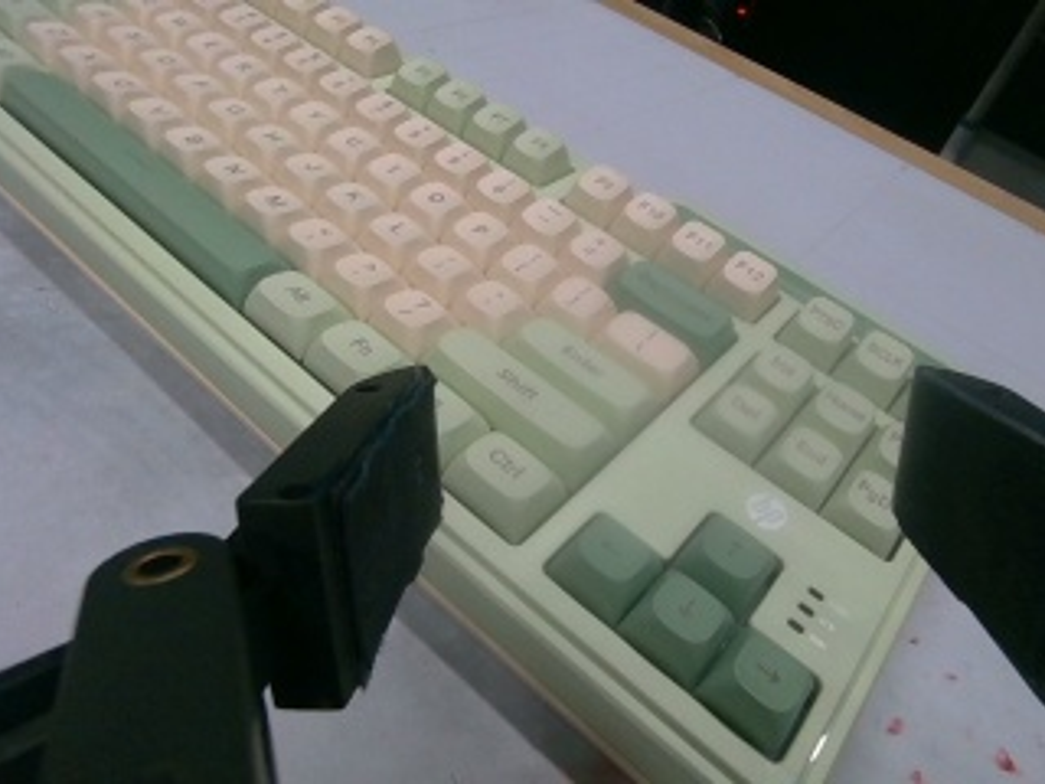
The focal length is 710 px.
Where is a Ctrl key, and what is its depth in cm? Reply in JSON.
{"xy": [494, 478], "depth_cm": 15.0}
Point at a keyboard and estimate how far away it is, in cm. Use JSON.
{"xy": [341, 223], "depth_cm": 20.1}
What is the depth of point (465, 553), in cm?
14.7
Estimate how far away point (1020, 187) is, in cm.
148.8
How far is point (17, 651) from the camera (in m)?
0.131
